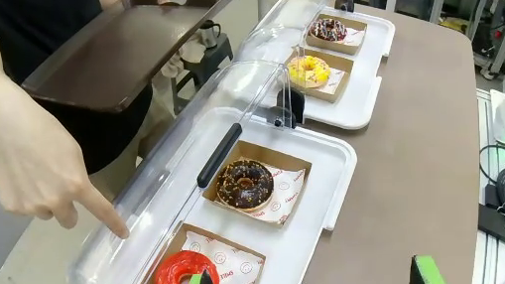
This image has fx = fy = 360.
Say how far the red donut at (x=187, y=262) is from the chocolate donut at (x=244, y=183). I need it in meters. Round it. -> 0.16 m
